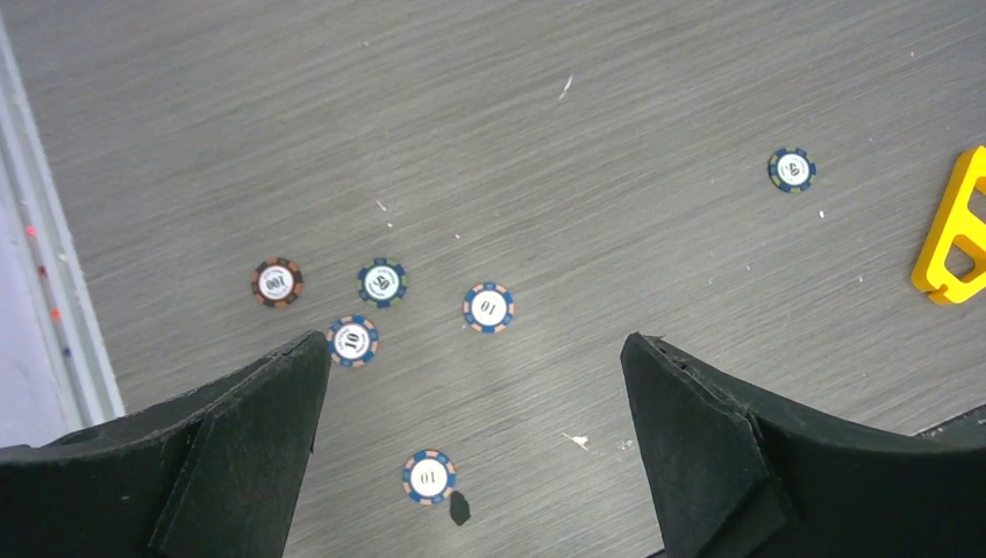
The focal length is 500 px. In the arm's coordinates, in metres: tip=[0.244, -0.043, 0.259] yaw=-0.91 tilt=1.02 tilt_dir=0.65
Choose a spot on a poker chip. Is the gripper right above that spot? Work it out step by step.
Poker chip: pixel (487, 305)
Going straight down, the gripper lands at: (482, 350)
Gap right in the picture ≈ 0.005 m
Gap up in the picture ≈ 0.036 m
Picture right, in the arm's axes = (cos(yaw), sin(yaw)) = (cos(-0.91), sin(-0.91)) = (0.614, -0.790)
Picture up, in the arm's axes = (-sin(yaw), cos(yaw)) = (0.790, 0.614)
Move = gap right * picture right + gap up * picture up = 0.005 * (0.614, -0.790) + 0.036 * (0.790, 0.614) = (0.032, 0.018) m
Goal = tip + move = (0.244, -0.043) + (0.032, 0.018) = (0.276, -0.025) m
Length of the move = sqrt(0.032^2 + 0.018^2) = 0.037 m
Lined up (within 0.02 m)? 0.037 >= 0.02, so no
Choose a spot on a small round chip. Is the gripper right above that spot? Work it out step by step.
Small round chip: pixel (276, 278)
Going straight down, the gripper lands at: (482, 350)
Gap right in the picture ≈ -0.165 m
Gap up in the picture ≈ 0.057 m
Picture right, in the arm's axes = (cos(yaw), sin(yaw)) = (cos(-0.91), sin(-0.91)) = (0.614, -0.790)
Picture up, in the arm's axes = (-sin(yaw), cos(yaw)) = (0.790, 0.614)
Move = gap right * picture right + gap up * picture up = -0.165 * (0.614, -0.790) + 0.057 * (0.790, 0.614) = (-0.056, 0.165) m
Goal = tip + move = (0.244, -0.043) + (-0.056, 0.165) = (0.188, 0.122) m
Length of the move = sqrt((-0.056)^2 + 0.165^2) = 0.174 m
Lined up (within 0.02 m)? 0.174 >= 0.02, so no
